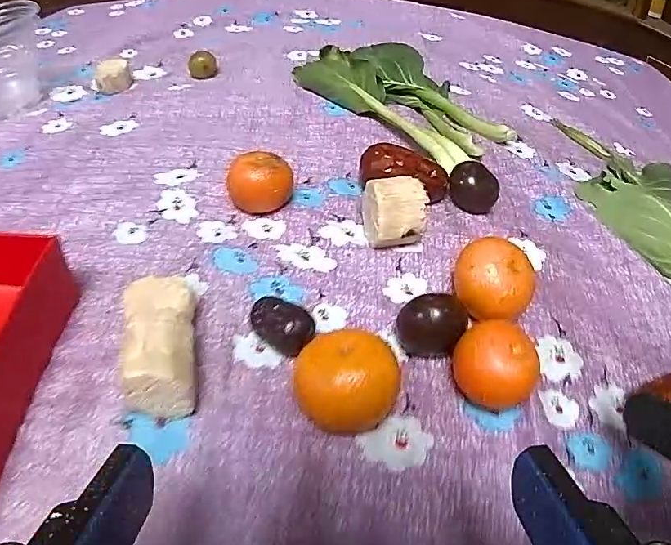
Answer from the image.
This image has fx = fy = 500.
the surface at (538, 433) distance from lens	17.0 cm
the red tray seen at (7, 332) depth value	14.9 cm
the surface at (552, 14) rearward offset from the surface at (404, 456)	97.3 cm
measured depth of the surface at (172, 265)	22.3 cm
